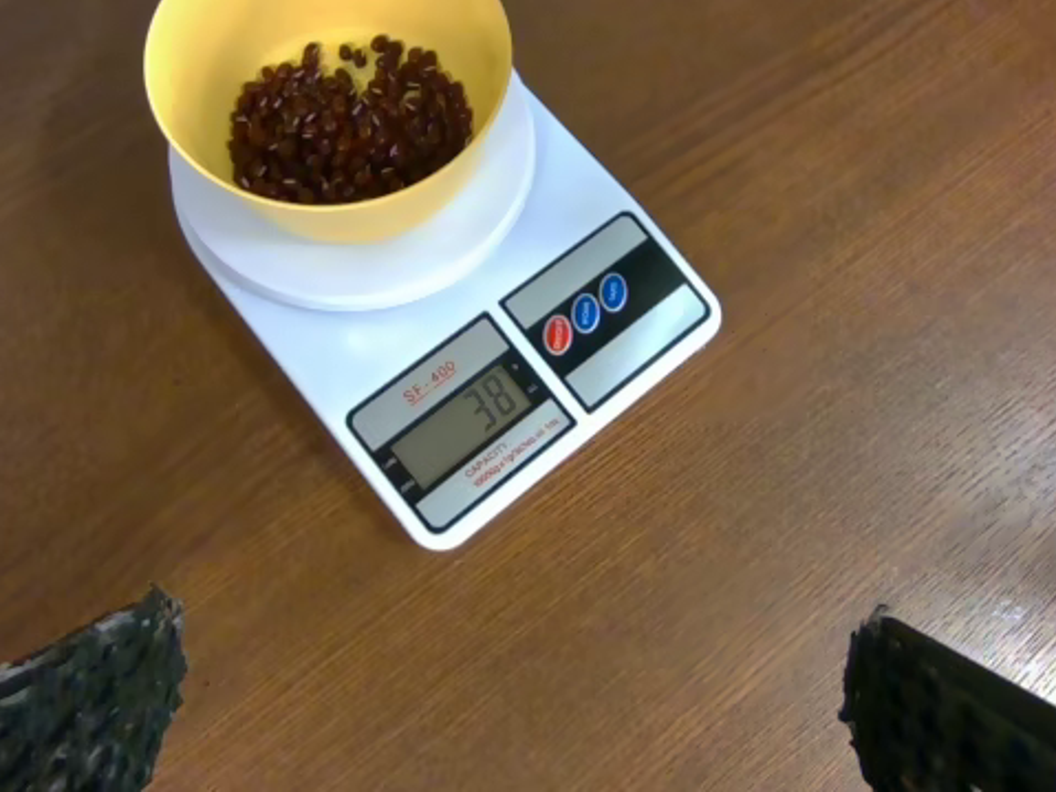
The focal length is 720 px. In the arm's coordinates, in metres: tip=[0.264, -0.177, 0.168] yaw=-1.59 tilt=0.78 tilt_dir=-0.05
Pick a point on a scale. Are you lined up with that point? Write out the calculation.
Scale: at (580, 329)
Where the gripper would land if lowered vertically: (510, 638)
Gap right in the image ≈ 0.026 m
Gap up in the image ≈ 0.116 m
Image right, in the arm's axes = (cos(yaw), sin(yaw)) = (cos(-1.59), sin(-1.59)) = (-0.019, -1.000)
Image up, in the arm's axes = (-sin(yaw), cos(yaw)) = (1.000, -0.019)
Move = gap right × image right + gap up × image up = 0.026 × (-0.019, -1.000) + 0.116 × (1.000, -0.019) = (0.116, -0.028) m
Goal = tip + move = (0.264, -0.177) + (0.116, -0.028) = (0.380, -0.205) m
Length of the move = √(0.116² + (-0.028)²) = 0.119 m
Lined up (within 0.02 m)? 0.119 ≥ 0.02, so no
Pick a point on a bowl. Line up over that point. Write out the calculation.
Bowl: at (477, 49)
Where the gripper would land if lowered vertically: (510, 638)
Gap right in the image ≈ -0.015 m
Gap up in the image ≈ 0.202 m
Image right, in the arm's axes = (cos(yaw), sin(yaw)) = (cos(-1.59), sin(-1.59)) = (-0.019, -1.000)
Image up, in the arm's axes = (-sin(yaw), cos(yaw)) = (1.000, -0.019)
Move = gap right × image right + gap up × image up = -0.015 × (-0.019, -1.000) + 0.202 × (1.000, -0.019) = (0.202, 0.011) m
Goal = tip + move = (0.264, -0.177) + (0.202, 0.011) = (0.466, -0.166) m
Length of the move = √(0.202² + 0.011²) = 0.202 m
Lined up already (within 0.02 m)? 0.202 ≥ 0.02, so no
